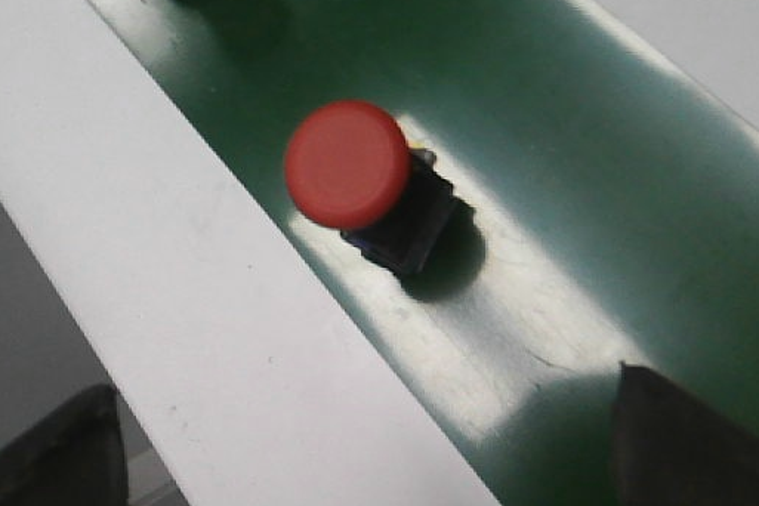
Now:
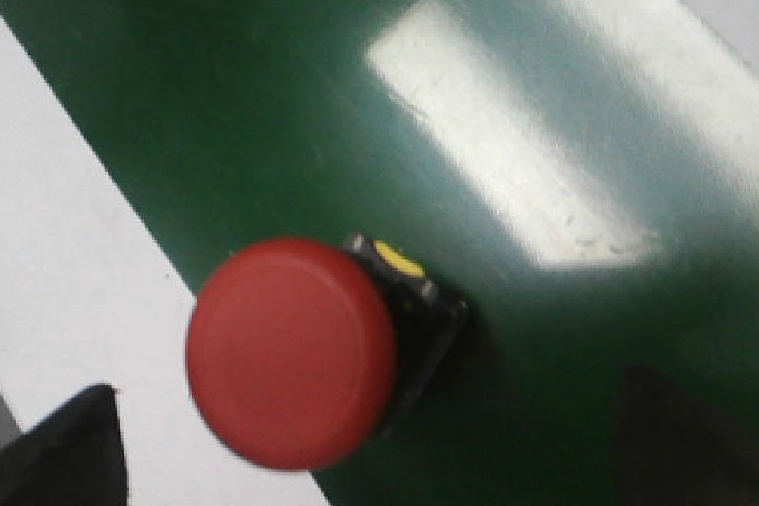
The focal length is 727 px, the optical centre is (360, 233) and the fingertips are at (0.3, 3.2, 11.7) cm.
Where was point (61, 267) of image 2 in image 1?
[162, 267]
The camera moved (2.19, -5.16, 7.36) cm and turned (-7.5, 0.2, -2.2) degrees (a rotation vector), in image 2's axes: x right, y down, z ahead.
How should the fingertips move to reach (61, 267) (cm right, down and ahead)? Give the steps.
Same point in image 1: (162, 267)
Lens distortion: small
Corrected for the turn = (162, 267) rotated by (7.5, -0.2, 2.2) degrees = (159, 164)
Shift in y = 164 - 267 = -103 px
Pixels from centre = 164 - 233 = -69 px
Depth = (focal length * move down - pixels from centre * move ahead) / shift = (727 * (-5.16) - (-69) * 7.36) / (-103) = (-3751.32 - (-507.84)) / (-103) = -3243.48 / (-103) = 31.5 cm
Right of the camera = (x - centre x) * depth / focal length = (61 - 360) * 31.5 / 727 = -13.0 cm
Down from the camera = (y - centre y) * depth / focal length = (267 - 233) * 31.5 / 727 = 1.5 cm
From the fingertips = (right, down, depth) - fingertips = (-13.0, 1.5, 31.5) - (0.3, 3.2, 11.7) = (-13.3, -1.7, 19.8) cm
Would closing now pinch that exact spot? no
